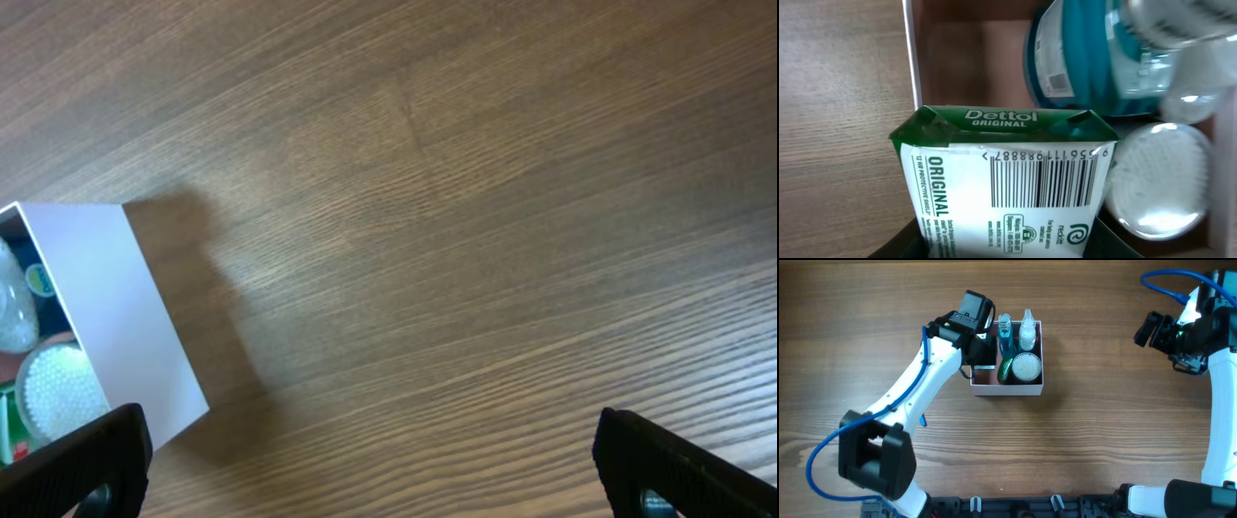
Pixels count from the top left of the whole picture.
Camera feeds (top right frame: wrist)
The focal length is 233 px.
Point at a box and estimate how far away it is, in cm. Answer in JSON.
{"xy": [1004, 187], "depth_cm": 5.7}
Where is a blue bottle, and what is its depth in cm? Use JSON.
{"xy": [1087, 64], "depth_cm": 11.2}
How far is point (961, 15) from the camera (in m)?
0.196
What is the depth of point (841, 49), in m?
0.188
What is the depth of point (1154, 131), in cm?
14.7
